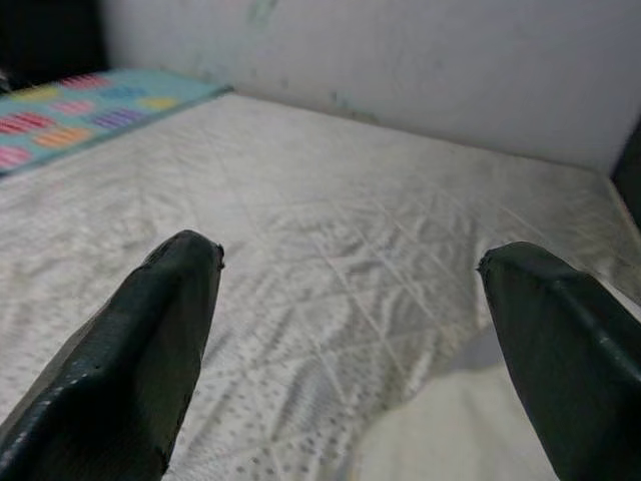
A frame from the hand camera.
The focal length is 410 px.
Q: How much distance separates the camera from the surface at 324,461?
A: 39.2 cm
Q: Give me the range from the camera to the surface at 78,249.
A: 63.4 cm
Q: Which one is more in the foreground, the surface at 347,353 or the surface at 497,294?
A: the surface at 497,294
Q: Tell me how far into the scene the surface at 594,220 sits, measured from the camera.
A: 82.7 cm
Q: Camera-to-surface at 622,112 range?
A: 95.5 cm
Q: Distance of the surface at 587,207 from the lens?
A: 86.7 cm
